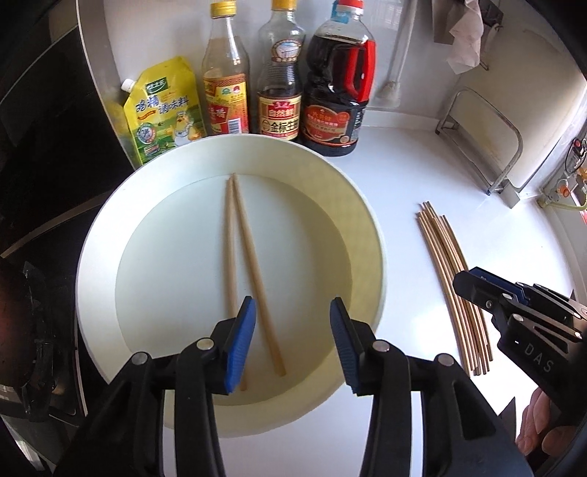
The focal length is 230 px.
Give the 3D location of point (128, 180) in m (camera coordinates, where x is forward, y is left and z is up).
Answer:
(0.196, 0.186, 0.074)

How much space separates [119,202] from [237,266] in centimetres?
16.0

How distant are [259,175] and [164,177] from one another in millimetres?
121

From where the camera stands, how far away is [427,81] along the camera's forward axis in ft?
1.047

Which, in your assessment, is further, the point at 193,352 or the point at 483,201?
the point at 483,201

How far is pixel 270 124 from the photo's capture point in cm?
29.2

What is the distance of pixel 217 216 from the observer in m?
0.243

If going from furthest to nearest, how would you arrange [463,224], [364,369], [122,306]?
[463,224], [122,306], [364,369]

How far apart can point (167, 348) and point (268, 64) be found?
0.342 meters

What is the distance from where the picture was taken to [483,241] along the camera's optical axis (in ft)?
0.928

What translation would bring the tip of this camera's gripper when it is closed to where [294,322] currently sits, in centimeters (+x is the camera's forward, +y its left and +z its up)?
(6.2, -0.2, -3.3)

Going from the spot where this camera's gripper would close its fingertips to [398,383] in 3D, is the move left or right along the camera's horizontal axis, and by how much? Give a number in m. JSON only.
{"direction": "right", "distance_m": 0.033}

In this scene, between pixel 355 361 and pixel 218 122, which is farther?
pixel 218 122

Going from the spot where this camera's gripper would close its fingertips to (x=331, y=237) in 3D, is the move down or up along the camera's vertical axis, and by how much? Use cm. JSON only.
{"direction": "up", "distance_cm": 4.4}

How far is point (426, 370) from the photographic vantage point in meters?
0.064

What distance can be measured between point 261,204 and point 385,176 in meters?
0.211

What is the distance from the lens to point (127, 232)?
219mm

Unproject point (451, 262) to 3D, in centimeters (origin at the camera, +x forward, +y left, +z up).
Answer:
(25.4, -21.9, -2.3)

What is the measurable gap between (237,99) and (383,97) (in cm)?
29.1

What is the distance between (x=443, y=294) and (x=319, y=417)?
206 millimetres

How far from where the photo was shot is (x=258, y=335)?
18.4 centimetres

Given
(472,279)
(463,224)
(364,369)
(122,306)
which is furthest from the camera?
(463,224)

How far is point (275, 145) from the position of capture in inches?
9.28

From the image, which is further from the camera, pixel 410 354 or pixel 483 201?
pixel 483 201

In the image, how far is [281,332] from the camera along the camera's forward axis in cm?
18.7

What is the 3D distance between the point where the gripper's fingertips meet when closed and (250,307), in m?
0.029

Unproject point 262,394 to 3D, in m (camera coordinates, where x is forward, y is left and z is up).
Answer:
(0.158, 0.026, -0.126)
